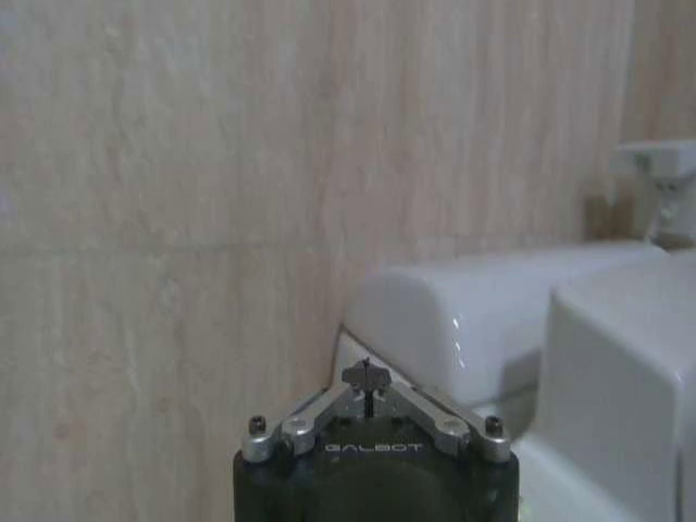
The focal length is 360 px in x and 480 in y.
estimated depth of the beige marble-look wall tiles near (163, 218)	29 cm
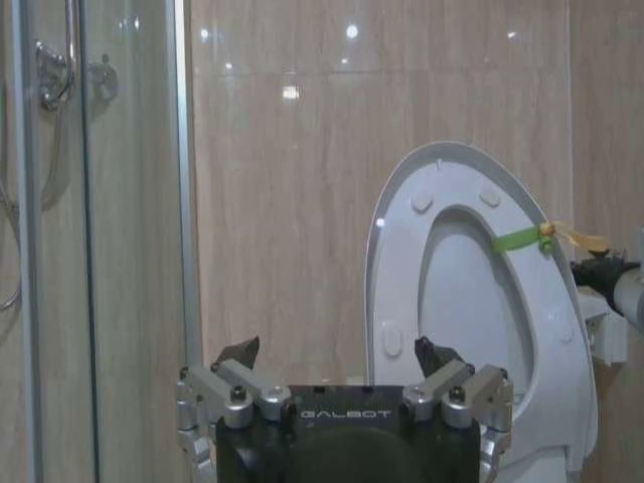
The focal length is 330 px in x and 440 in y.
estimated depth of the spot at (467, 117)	93 cm
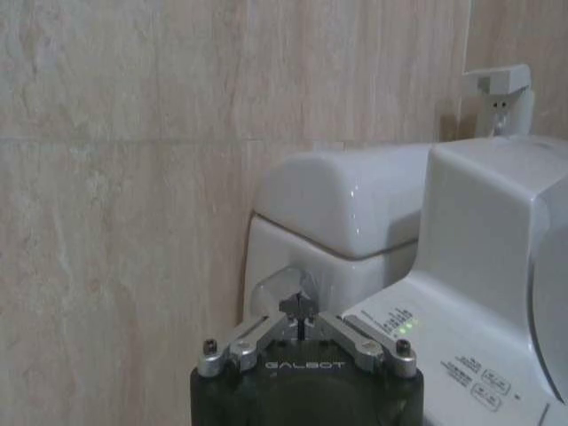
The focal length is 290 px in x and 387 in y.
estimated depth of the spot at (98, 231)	27 cm
